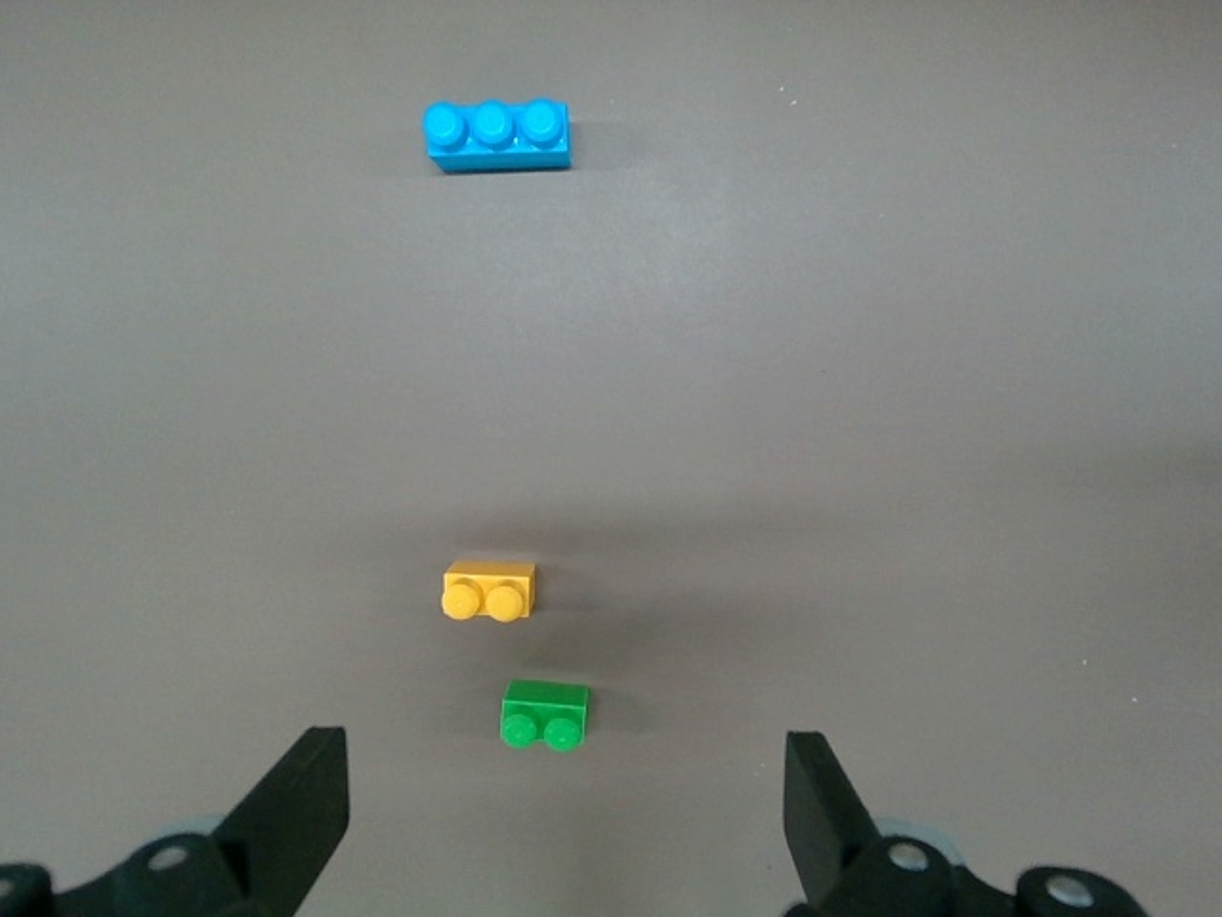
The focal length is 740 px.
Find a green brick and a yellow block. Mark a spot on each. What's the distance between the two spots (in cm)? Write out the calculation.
Green brick: pixel (545, 711), depth ≈ 54.4 cm
Yellow block: pixel (478, 587), depth ≈ 53.1 cm
Gap across the image ≈ 10.5 cm
Depth gap = 54.4 - 53.1 = 1.3 cm
Straight-line distance = √(gap across the image² + depth gap²) = √(10.5² + 1.3²) = 10.6 cm
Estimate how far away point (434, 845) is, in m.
0.610
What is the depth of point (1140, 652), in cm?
58.3
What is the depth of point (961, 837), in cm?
60.8
